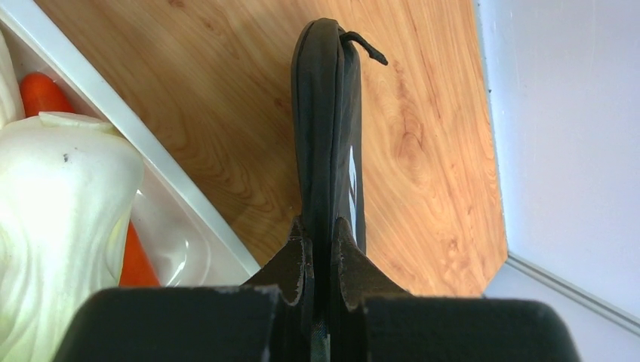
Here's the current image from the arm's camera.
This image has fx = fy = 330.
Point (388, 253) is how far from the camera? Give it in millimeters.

466 millimeters

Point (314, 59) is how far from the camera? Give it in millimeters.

136 millimeters

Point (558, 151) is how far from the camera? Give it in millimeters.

496 millimeters

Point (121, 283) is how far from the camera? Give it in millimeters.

188 millimeters

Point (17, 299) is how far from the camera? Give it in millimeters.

130 millimeters

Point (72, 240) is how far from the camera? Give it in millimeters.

129 millimeters

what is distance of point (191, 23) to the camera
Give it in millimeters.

200 millimeters

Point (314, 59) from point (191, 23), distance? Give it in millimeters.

112 millimeters

